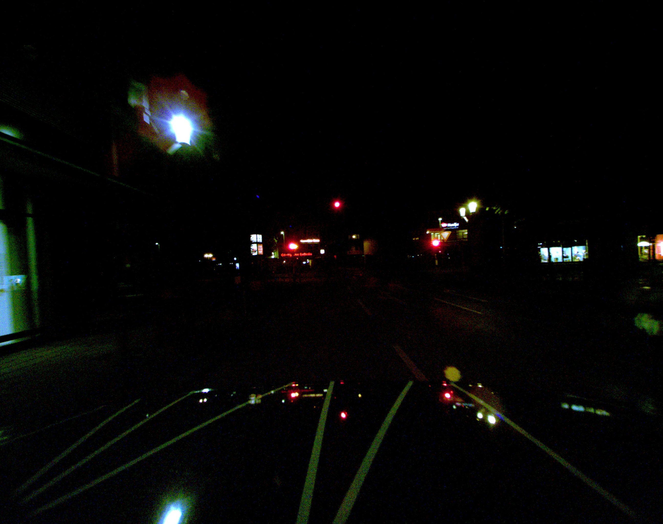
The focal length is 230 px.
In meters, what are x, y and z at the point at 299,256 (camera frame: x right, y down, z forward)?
(-7.56, -1.85, 53.44)

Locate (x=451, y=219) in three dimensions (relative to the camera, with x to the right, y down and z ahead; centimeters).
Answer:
(2066, -790, 4066)

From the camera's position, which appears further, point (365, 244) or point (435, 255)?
point (365, 244)

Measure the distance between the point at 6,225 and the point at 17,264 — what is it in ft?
2.61

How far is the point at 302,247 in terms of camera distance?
53.9 metres

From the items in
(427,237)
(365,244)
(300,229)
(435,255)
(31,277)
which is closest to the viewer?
(31,277)

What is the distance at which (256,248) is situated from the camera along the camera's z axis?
2623 cm

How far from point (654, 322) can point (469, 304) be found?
13.0ft

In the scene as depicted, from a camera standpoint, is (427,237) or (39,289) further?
(427,237)

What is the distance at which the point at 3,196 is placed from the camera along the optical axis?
4676mm

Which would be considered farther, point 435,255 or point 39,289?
point 435,255

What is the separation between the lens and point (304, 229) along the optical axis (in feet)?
177

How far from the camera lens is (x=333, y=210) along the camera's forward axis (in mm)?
18533

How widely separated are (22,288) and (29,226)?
4.25 ft

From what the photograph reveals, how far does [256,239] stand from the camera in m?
26.2

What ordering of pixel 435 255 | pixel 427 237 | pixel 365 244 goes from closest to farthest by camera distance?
pixel 427 237 < pixel 435 255 < pixel 365 244

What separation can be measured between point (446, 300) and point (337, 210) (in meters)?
11.5

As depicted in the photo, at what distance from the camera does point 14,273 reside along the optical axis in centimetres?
478

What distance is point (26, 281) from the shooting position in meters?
4.83

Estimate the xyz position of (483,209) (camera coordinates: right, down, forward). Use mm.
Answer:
(25254, -9271, 38928)

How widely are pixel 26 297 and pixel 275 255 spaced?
1896 inches

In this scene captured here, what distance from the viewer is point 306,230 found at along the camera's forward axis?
54099 mm

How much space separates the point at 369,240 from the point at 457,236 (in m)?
22.7
